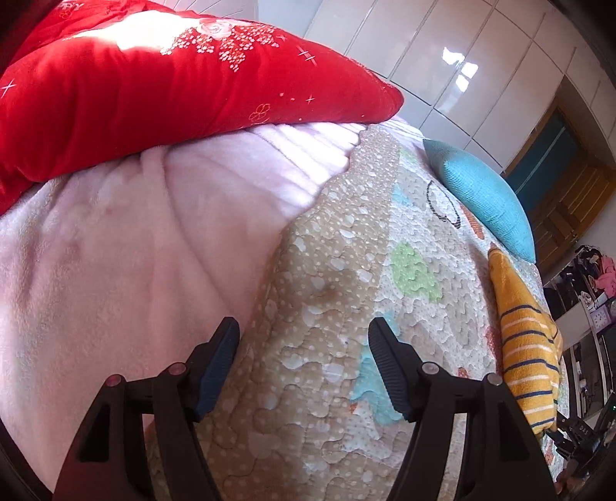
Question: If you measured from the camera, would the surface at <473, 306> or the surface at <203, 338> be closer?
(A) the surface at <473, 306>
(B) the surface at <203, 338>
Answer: B

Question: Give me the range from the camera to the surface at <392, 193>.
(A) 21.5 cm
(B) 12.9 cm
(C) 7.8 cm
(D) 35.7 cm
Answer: D

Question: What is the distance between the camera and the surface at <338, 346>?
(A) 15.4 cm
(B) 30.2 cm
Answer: A

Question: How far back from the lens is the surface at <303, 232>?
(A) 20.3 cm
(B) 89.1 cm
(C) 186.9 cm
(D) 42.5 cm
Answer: A

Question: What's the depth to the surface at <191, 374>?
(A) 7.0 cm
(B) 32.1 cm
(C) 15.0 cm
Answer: A

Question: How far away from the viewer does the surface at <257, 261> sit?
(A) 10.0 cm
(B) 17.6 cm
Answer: B

